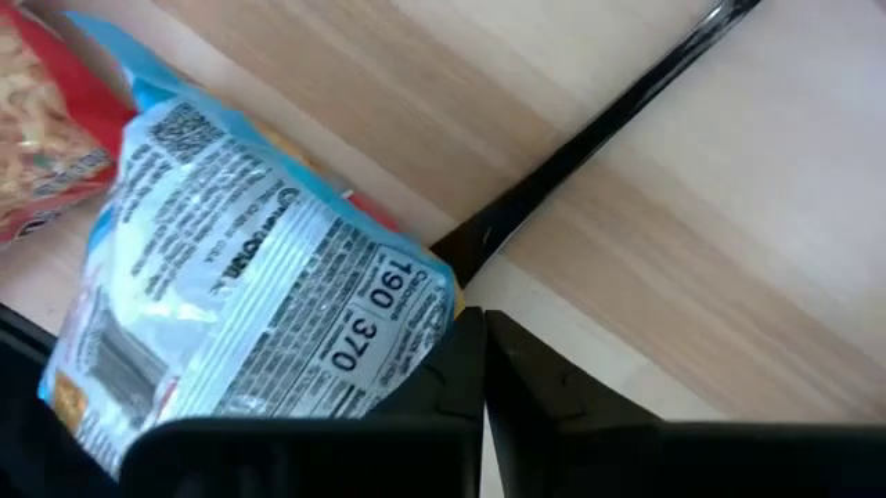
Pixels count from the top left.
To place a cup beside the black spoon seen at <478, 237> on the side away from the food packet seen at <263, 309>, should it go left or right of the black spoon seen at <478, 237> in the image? right
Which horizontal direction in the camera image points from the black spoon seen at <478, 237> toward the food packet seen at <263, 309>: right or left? left
